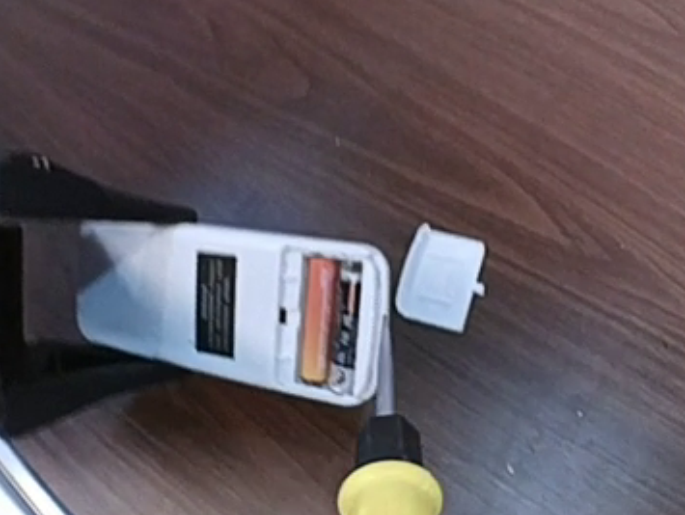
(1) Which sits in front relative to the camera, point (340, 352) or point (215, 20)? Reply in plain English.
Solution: Should be point (340, 352).
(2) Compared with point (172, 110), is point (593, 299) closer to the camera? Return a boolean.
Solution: true
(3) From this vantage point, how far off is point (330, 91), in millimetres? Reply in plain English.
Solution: Estimated at 392 millimeters.
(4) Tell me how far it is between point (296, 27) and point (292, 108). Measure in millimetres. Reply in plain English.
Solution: I get 72 millimeters.
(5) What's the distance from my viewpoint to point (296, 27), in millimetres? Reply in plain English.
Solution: Roughly 421 millimeters from the viewpoint.
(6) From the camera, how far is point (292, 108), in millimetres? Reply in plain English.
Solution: Around 389 millimeters.
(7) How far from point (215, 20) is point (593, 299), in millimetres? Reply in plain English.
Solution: 312 millimeters or so.
